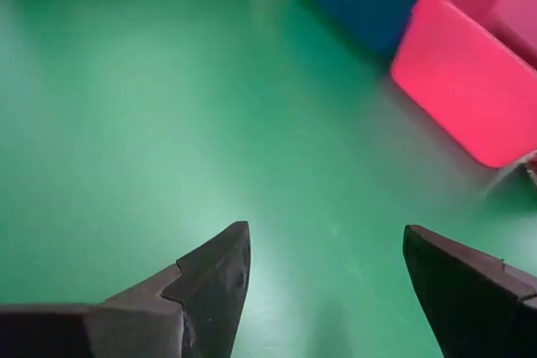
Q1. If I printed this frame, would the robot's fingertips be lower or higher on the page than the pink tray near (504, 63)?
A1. lower

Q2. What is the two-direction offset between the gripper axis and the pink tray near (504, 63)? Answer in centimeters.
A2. 10 to the right, 5 up

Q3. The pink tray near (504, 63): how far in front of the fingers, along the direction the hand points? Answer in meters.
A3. 0.10

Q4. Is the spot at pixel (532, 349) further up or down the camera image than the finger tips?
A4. down

